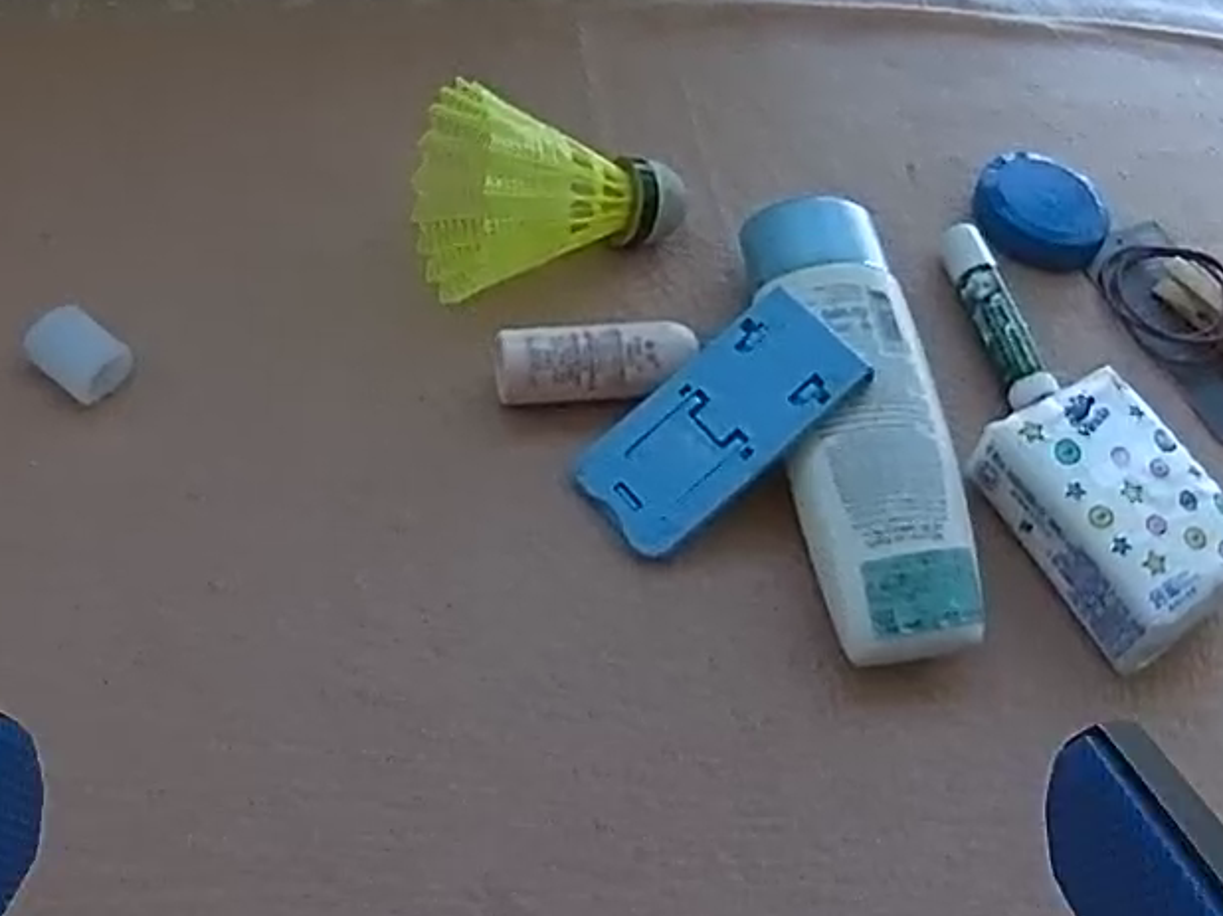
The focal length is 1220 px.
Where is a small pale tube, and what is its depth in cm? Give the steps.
Location: (566, 361)
Opposite edges: (495, 368), (694, 357)
Size in the image = √((694 - 495)² + (368 - 357)²) = 199 px
Physical size ≈ 5.5 cm
Depth = focal length · physical size / size in the image = 1220 · 5.5 / 199 = 33.7 cm
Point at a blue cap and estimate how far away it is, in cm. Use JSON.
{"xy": [1030, 200], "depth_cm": 39.7}
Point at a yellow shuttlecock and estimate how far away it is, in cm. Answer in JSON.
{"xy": [501, 192], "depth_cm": 32.7}
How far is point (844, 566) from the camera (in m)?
0.293
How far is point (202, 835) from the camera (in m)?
0.253
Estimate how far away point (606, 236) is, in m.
0.375
